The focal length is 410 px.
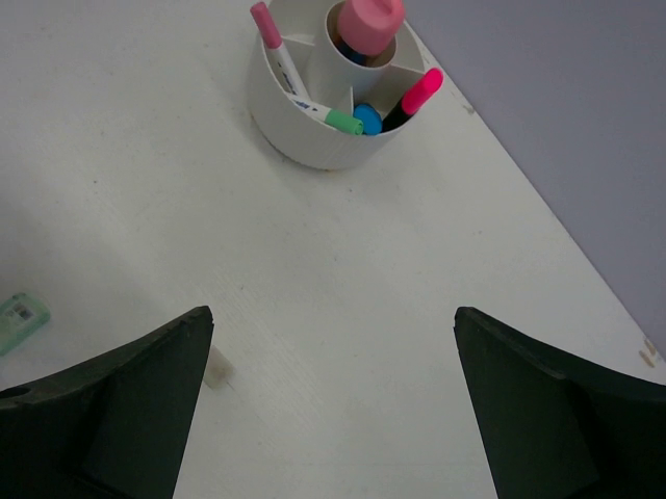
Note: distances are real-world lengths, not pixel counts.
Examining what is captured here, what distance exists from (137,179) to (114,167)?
19mm

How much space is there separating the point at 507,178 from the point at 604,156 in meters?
0.103

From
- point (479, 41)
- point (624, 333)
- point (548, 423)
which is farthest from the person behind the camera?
point (624, 333)

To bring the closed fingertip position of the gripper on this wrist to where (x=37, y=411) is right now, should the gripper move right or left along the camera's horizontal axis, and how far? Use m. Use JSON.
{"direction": "left", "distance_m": 0.045}

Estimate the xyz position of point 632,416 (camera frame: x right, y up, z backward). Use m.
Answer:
(0.044, -0.024, -0.060)

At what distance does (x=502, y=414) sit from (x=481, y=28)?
454 mm

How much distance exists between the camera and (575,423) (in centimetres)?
7.4

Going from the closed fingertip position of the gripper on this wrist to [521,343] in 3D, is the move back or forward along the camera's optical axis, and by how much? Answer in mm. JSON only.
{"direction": "back", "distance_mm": 46}

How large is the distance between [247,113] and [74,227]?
18.0cm

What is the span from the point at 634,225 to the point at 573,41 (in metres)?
0.217

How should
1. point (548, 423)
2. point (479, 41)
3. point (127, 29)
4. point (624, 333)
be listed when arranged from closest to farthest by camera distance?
point (548, 423)
point (127, 29)
point (479, 41)
point (624, 333)

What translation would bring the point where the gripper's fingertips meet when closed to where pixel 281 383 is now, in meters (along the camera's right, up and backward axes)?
(-0.046, -0.088, -0.200)

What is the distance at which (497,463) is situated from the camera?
0.111 metres

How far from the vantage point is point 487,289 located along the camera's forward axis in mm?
455

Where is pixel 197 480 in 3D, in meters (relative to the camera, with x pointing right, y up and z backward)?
(-0.108, -0.174, -0.309)

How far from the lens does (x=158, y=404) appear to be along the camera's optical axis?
0.340ft

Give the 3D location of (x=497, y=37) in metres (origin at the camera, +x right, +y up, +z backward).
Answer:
(0.172, 0.231, -0.436)

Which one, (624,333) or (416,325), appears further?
(624,333)

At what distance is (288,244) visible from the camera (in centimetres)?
37.8

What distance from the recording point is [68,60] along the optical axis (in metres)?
0.339

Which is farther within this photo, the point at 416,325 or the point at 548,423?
the point at 416,325

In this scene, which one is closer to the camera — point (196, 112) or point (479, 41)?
point (196, 112)

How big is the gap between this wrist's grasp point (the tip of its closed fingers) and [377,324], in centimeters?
25.3

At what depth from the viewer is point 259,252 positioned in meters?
0.366

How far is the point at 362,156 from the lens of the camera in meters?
0.364

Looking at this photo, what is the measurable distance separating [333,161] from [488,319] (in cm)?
26.5

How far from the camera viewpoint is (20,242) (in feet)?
0.980
